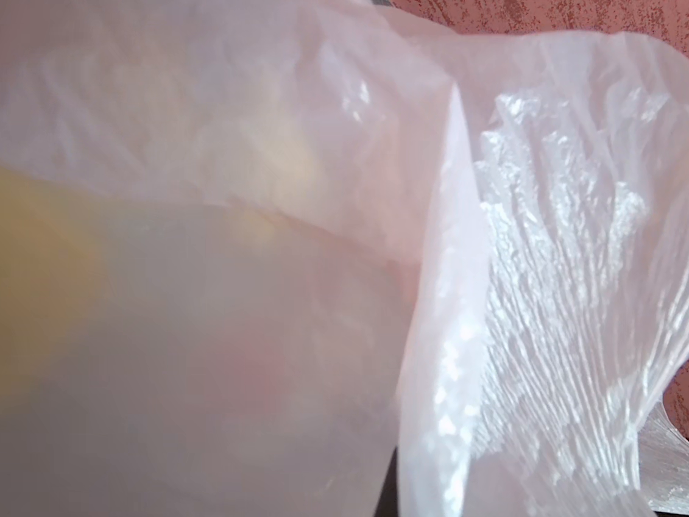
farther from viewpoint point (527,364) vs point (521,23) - point (521,23)
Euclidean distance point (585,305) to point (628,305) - 1.1 centimeters
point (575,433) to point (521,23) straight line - 56.4 centimeters
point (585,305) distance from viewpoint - 9.8 centimeters
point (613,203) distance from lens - 9.2 centimeters
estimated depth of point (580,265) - 9.5 centimeters
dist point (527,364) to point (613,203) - 4.4 centimeters
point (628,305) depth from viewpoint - 9.6 centimeters
